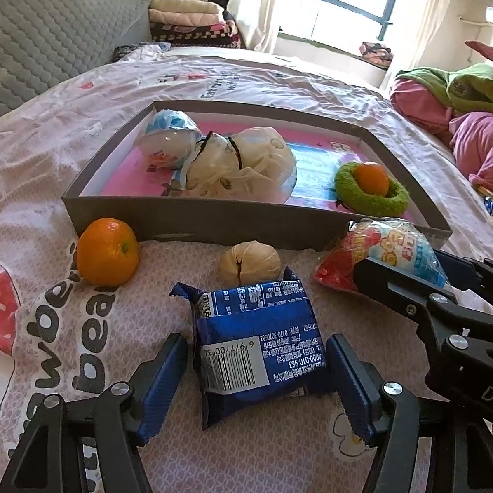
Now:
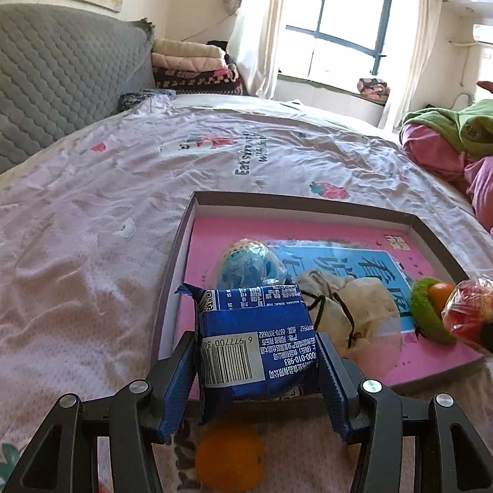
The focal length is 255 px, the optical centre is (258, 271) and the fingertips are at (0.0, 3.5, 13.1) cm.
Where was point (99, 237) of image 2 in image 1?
[72, 138]
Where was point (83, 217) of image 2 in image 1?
[63, 128]
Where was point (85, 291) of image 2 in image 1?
[51, 165]
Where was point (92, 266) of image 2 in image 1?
[61, 150]
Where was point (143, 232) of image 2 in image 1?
[107, 133]
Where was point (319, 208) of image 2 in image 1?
[265, 114]
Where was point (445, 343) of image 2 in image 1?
[368, 214]
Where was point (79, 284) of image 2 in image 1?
[48, 162]
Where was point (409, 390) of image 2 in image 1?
[305, 239]
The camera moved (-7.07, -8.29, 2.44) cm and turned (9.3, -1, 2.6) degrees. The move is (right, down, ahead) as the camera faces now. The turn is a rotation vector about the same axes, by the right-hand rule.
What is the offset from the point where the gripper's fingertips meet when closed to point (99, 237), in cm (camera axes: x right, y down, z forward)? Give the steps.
Same point in image 1: (72, 138)
Lens distortion: too large to triangulate
Depth ~ 22.3 cm
Right of the camera ~ -16.2 cm
Down from the camera ~ -3.5 cm
From the fingertips = (right, down, depth) - fingertips = (-16.2, -3.5, 22.3) - (0.0, 3.5, 13.1) = (-16.2, -7.0, 9.2) cm
Is that point where the fingertips would close? no
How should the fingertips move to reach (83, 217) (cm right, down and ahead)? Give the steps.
Same point in image 1: (63, 128)
Lens distortion: too large to triangulate
Depth ~ 24.2 cm
Right of the camera ~ -20.3 cm
Down from the camera ~ -6.4 cm
From the fingertips = (right, down, depth) - fingertips = (-20.3, -6.4, 24.2) - (0.0, 3.5, 13.1) = (-20.3, -9.9, 11.1) cm
Is that point where the fingertips would close? no
